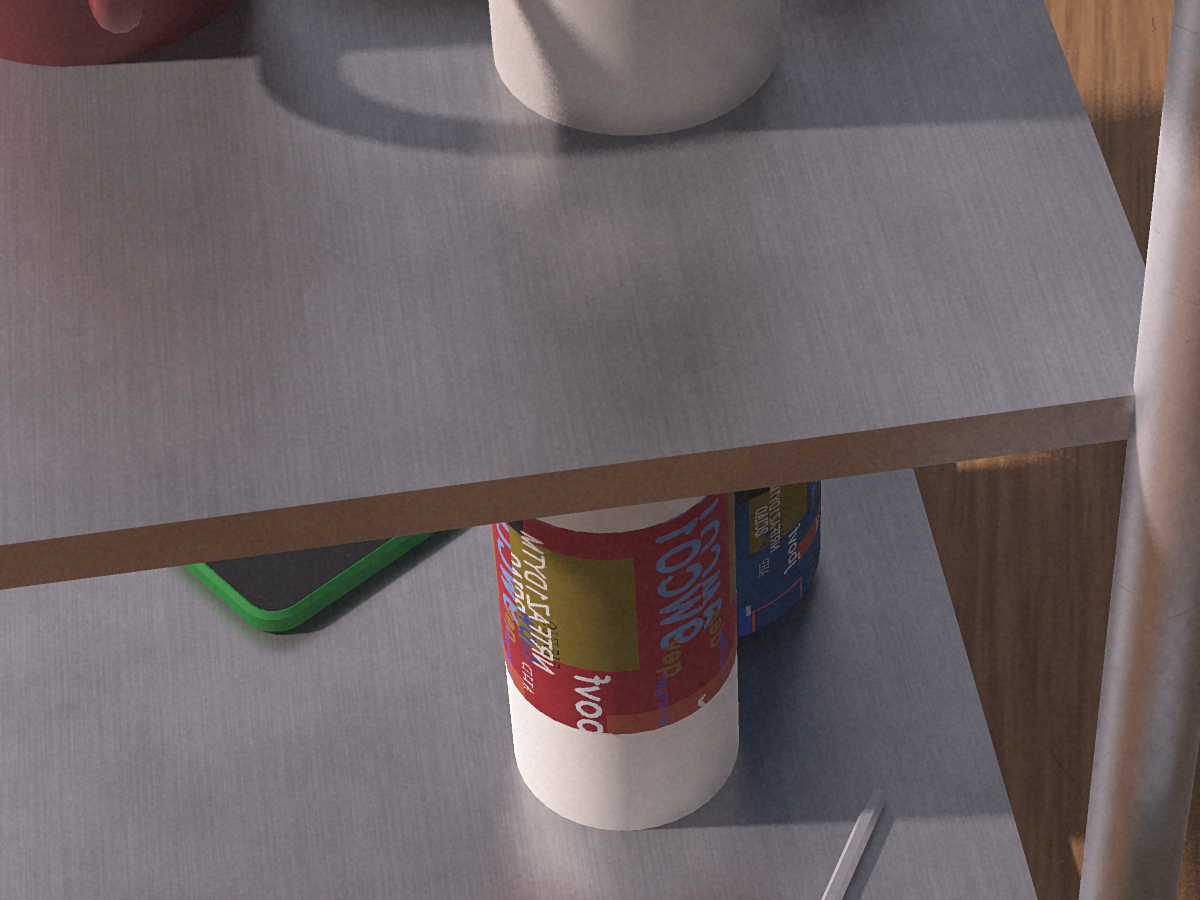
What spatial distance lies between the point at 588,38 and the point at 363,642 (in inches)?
11.54

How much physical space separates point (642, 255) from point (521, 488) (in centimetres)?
6.2

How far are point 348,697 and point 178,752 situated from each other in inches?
1.89

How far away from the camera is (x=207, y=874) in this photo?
32.76 inches

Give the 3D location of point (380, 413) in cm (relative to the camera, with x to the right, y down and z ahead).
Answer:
(-4.1, -0.7, 59.6)

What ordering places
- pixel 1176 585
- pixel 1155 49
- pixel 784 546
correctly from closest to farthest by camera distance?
pixel 1176 585, pixel 784 546, pixel 1155 49

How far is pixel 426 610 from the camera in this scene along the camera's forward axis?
35.10 inches

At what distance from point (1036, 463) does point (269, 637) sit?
0.229m

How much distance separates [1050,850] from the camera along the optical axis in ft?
2.755

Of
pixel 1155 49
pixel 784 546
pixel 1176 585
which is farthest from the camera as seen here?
pixel 1155 49

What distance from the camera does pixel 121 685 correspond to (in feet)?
2.879

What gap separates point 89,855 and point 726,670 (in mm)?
174

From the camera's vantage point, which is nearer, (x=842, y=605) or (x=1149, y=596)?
(x=1149, y=596)

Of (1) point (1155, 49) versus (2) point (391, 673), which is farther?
(1) point (1155, 49)

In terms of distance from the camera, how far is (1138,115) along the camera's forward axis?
104.1cm

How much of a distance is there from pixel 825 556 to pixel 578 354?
1.002ft

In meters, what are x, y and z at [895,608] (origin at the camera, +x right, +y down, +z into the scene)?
(0.081, 0.044, 0.884)

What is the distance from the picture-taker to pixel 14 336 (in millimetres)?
615

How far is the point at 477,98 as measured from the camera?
2.159 ft

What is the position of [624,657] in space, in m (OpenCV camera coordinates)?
(0.006, 0.051, 0.785)

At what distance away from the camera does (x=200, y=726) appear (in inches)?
34.11

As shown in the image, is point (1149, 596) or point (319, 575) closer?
point (1149, 596)

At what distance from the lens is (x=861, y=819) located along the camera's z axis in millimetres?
830
